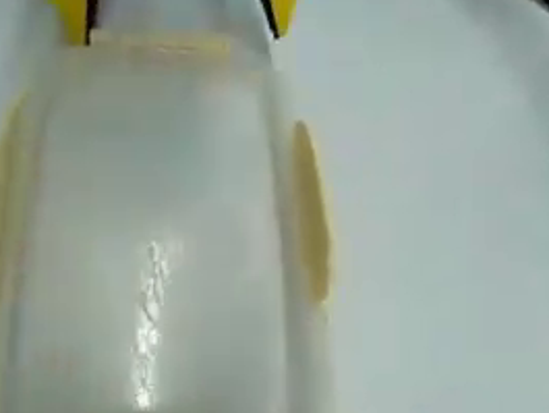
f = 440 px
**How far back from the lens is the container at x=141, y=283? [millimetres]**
135 millimetres

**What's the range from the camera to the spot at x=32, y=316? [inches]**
4.7 inches

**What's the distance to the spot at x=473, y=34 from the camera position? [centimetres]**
32.3 centimetres

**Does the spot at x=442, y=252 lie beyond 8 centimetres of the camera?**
yes

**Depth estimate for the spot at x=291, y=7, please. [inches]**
7.1 inches

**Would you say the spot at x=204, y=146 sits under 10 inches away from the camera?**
yes

